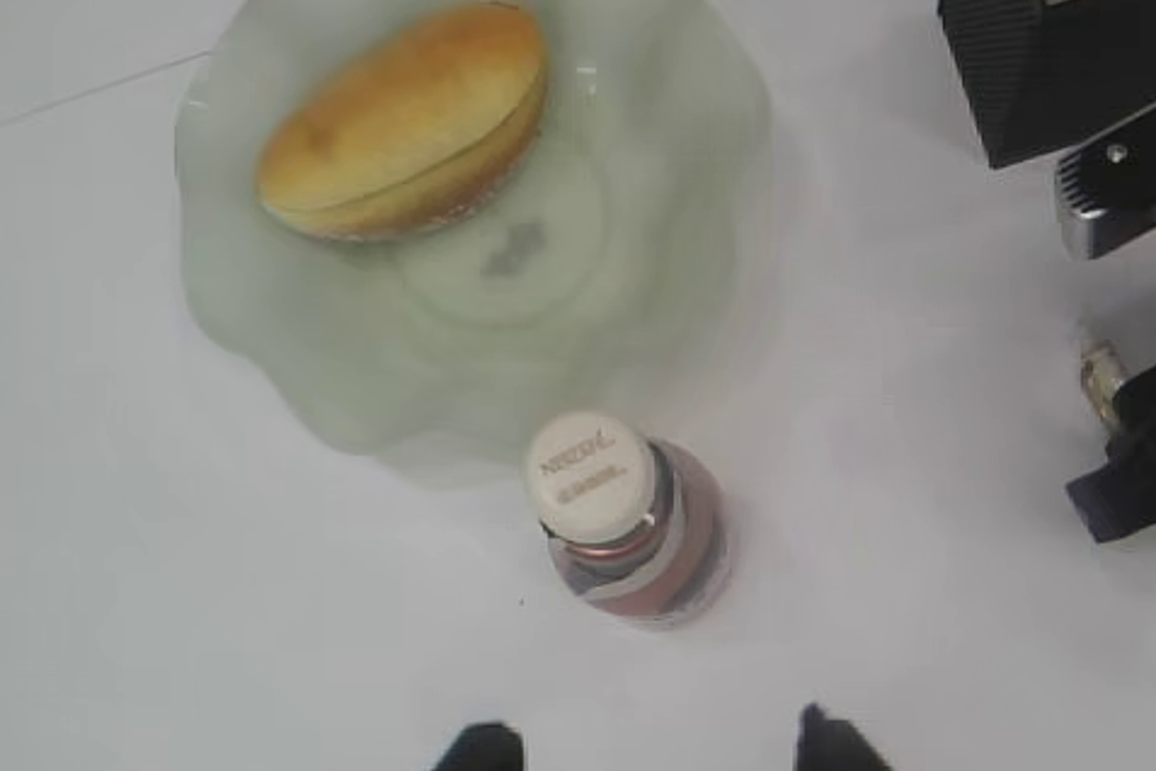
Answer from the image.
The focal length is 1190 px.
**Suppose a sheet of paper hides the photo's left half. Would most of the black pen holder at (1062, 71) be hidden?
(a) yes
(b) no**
(b)

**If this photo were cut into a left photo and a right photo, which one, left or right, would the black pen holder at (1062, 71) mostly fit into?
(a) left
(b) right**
(b)

